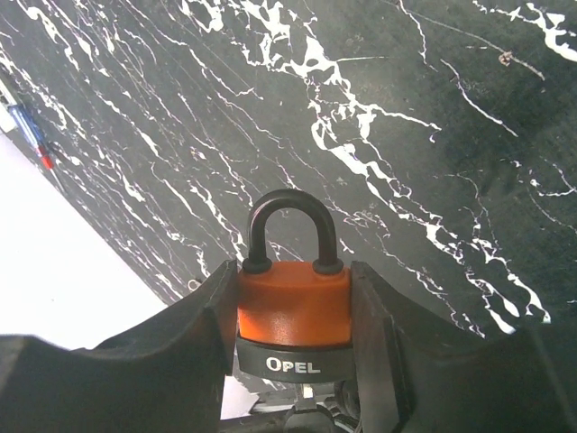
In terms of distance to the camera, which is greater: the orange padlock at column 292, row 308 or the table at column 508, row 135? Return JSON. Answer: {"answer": "table"}
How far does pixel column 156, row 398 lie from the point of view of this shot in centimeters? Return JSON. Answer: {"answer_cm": 6.0}
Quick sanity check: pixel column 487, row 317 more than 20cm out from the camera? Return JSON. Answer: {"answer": true}
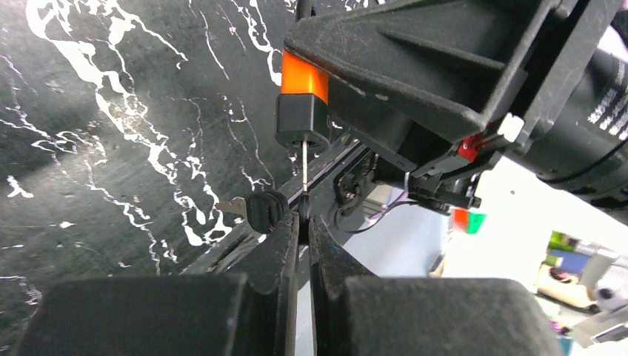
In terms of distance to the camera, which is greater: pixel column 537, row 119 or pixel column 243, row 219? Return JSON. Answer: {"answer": "pixel column 243, row 219"}
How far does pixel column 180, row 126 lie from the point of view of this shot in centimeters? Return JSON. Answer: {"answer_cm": 24.9}
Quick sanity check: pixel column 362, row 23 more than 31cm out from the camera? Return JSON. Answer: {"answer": false}
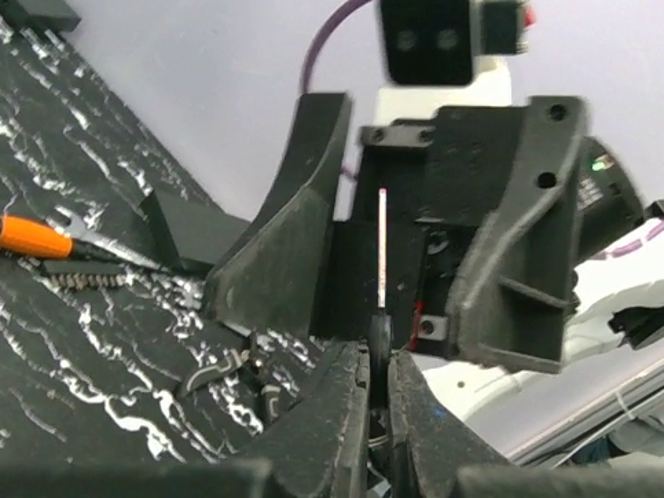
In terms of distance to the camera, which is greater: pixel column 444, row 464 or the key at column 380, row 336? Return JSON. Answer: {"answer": "key at column 380, row 336"}
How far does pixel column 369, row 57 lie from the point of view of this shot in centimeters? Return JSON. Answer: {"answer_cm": 77.1}
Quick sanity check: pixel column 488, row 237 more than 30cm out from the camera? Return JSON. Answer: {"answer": false}
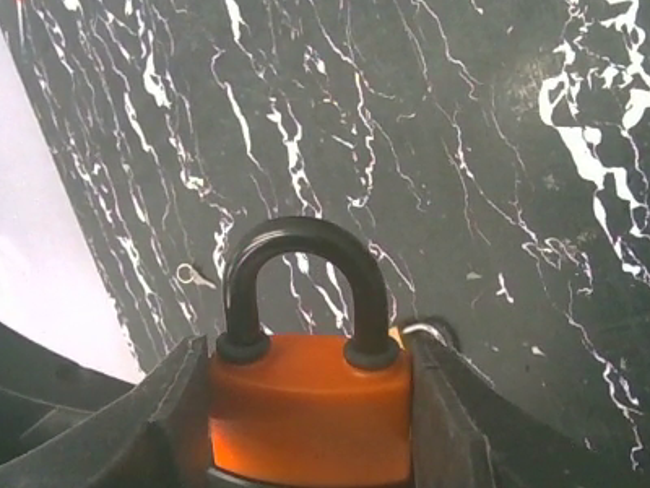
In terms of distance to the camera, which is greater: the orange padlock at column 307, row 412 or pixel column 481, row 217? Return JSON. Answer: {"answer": "pixel column 481, row 217"}
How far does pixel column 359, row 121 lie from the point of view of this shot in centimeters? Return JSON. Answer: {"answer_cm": 39.7}
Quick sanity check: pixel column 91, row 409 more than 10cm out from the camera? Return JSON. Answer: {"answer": true}
